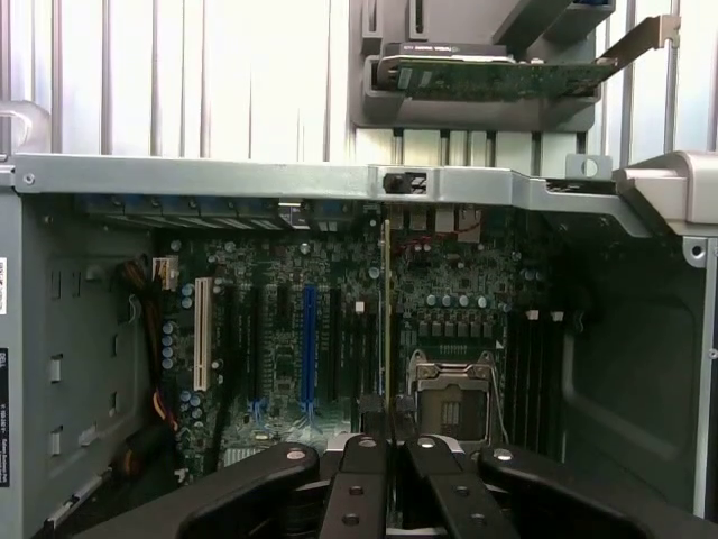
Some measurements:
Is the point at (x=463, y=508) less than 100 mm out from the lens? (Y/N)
Y
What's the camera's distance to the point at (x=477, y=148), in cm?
37.3 cm
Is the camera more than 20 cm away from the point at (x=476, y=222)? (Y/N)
Y
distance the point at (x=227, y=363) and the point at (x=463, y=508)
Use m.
0.295 m
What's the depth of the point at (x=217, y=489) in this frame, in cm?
8.5 cm
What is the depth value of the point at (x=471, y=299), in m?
0.356 m
